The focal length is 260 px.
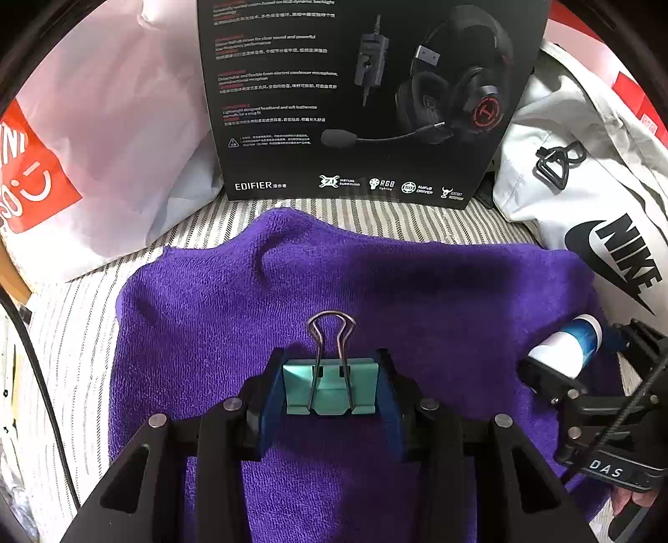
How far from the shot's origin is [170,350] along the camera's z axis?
0.360 ft

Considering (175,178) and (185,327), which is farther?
(175,178)

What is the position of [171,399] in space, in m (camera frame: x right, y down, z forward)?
(-0.079, 0.055, 0.101)

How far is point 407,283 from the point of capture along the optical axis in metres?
0.135

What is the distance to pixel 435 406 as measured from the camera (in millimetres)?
71

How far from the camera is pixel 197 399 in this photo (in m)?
0.108

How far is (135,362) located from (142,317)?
23 mm

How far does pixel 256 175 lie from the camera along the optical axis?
0.167 metres

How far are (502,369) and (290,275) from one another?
0.137m

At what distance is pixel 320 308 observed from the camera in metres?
0.133

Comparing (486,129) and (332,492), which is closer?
(332,492)

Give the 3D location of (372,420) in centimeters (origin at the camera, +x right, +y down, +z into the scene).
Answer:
(2.1, 6.4, 11.2)

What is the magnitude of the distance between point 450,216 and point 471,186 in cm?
3.5

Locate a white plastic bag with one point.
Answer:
(104, 138)

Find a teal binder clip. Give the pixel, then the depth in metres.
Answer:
[330, 390], 0.104 metres

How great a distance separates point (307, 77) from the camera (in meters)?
0.107

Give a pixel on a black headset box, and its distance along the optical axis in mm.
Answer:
[368,96], 120 mm

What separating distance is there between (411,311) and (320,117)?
0.426 feet

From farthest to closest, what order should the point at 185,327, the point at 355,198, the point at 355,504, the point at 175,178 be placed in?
the point at 355,198 → the point at 175,178 → the point at 185,327 → the point at 355,504

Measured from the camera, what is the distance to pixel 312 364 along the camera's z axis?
105mm

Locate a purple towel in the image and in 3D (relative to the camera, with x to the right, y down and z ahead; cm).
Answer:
(259, 301), at (-3.4, 0.5, 12.1)

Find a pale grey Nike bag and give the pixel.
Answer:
(585, 196)
